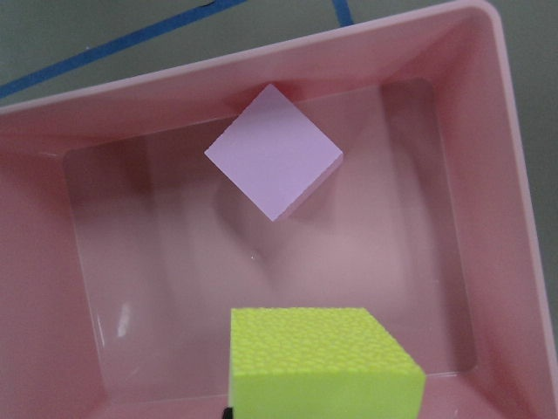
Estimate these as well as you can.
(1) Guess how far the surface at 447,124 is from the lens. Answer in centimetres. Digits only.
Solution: 27.9
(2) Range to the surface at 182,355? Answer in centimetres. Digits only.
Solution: 33.0
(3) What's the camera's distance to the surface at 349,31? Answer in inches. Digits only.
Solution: 8.0
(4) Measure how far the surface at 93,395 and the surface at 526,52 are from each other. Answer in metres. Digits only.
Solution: 0.422
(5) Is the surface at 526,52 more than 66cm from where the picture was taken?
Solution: Nope.
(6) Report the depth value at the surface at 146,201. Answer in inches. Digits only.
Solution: 12.9
